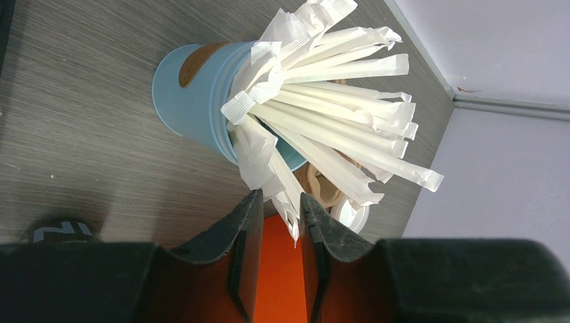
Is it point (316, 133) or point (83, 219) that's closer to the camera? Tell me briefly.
Between point (316, 133) and point (83, 219), the one that comes first in depth is point (316, 133).
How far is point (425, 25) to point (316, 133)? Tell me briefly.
The actual distance between point (425, 25) and point (316, 133) is close to 50.1cm.
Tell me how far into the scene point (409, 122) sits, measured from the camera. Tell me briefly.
From the lens, point (409, 122) is about 21.6cm away.
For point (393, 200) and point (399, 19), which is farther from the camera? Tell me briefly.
Comparing how far point (393, 200) and point (399, 19) are from the camera, the farther is point (393, 200).
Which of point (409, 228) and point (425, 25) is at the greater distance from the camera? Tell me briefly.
Given point (409, 228) and point (425, 25), the farther one from the lens is point (409, 228).
